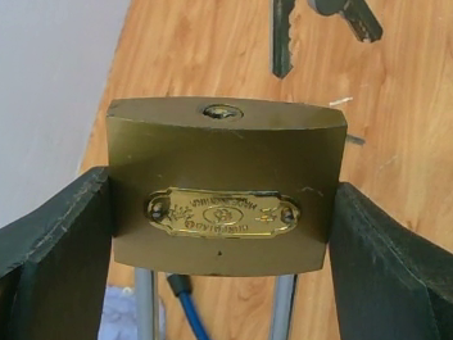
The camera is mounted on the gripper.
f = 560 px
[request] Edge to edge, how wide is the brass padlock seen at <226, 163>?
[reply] 2.1 in
